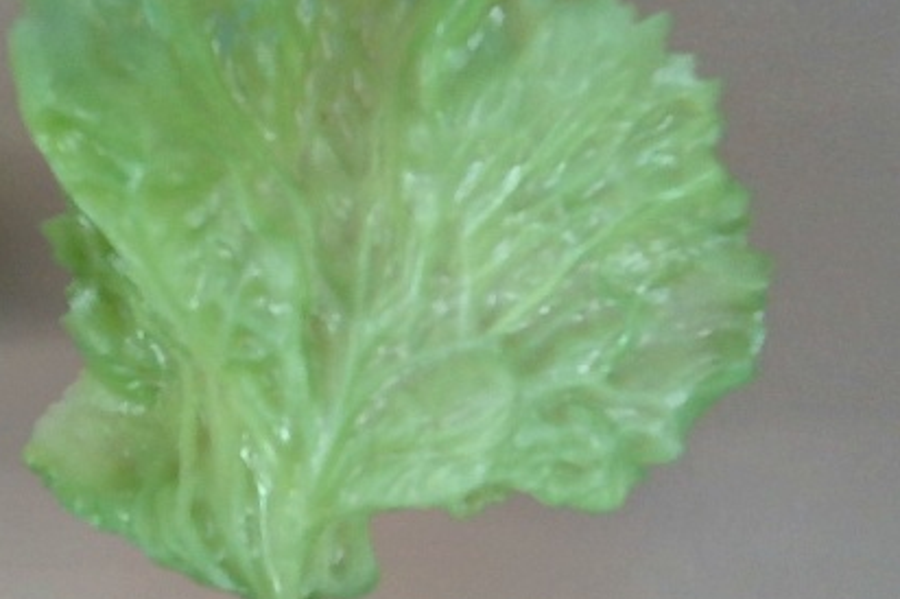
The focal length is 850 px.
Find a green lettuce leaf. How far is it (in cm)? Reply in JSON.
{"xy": [400, 239], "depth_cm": 12.7}
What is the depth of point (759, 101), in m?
0.182
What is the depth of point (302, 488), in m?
0.129
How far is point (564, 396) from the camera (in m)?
0.136
